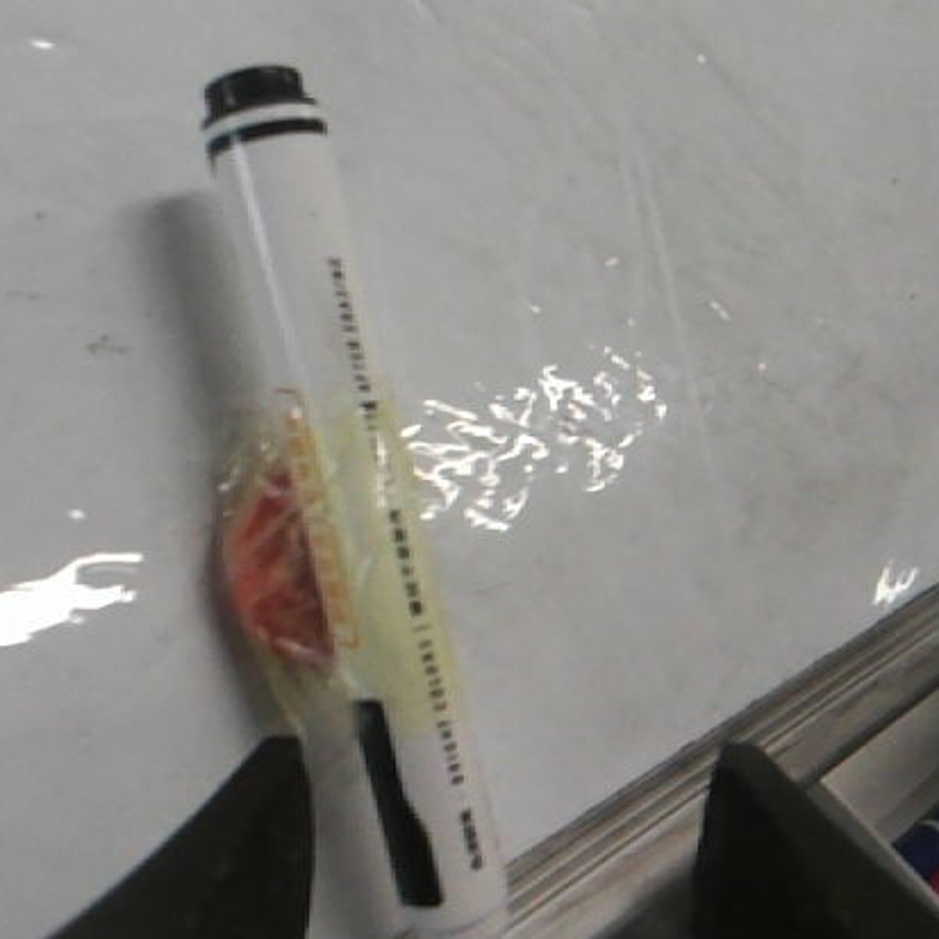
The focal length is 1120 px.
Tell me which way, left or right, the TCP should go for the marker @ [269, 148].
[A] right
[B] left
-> [B]
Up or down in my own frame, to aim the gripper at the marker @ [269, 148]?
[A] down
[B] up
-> [B]
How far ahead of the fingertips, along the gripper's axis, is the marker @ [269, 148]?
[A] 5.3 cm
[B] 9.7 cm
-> [A]
